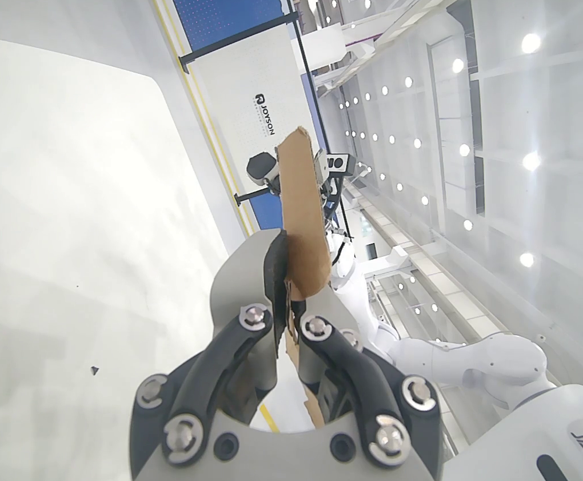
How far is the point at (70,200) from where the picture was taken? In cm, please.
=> 26.2
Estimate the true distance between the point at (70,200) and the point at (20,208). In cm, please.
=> 5.7
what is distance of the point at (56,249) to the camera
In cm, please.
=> 23.2
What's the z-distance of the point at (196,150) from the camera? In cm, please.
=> 241.8
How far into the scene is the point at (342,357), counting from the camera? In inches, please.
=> 3.1
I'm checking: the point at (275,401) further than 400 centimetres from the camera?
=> Nope.
